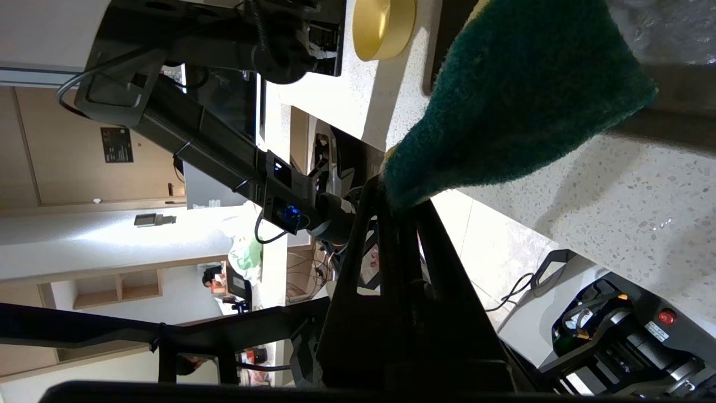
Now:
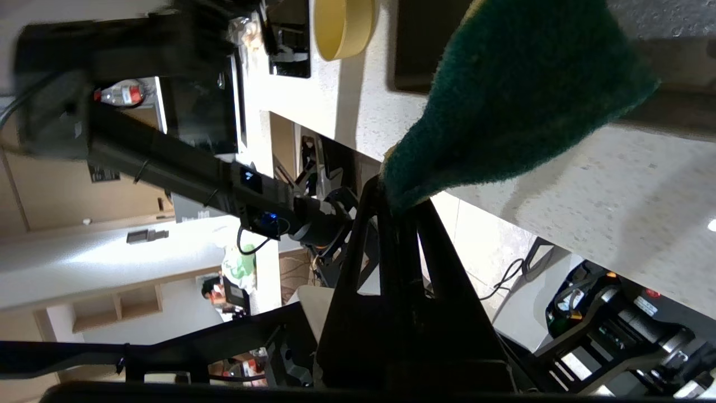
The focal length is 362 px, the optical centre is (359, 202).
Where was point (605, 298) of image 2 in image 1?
[614, 319]
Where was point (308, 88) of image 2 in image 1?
[338, 87]
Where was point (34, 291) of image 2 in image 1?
[41, 265]
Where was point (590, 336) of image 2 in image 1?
[597, 356]
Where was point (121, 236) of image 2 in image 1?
[129, 218]
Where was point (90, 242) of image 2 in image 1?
[98, 221]
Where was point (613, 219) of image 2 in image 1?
[657, 240]
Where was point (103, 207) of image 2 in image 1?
[114, 187]
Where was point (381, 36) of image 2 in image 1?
[421, 40]
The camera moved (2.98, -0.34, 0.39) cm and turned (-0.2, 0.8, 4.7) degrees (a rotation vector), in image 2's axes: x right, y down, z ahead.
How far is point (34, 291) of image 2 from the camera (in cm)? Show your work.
Match in image 1: (41, 265)
Lens distortion: small
With the camera's turn undone = (41, 265) rotated by (0.2, -0.8, -4.7) degrees = (38, 291)
Shift in x = 38 − 34 = 4 px, too small to triangulate
Depth ≈ 268.3 cm
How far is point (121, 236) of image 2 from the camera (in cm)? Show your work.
Match in image 1: (129, 218)
Lens distortion: small
With the camera's turn undone = (129, 218) rotated by (0.2, -0.8, -4.7) degrees = (124, 236)
Shift in x = 124 − 121 = 3 px, too small to triangulate
Depth ≈ 311.0 cm
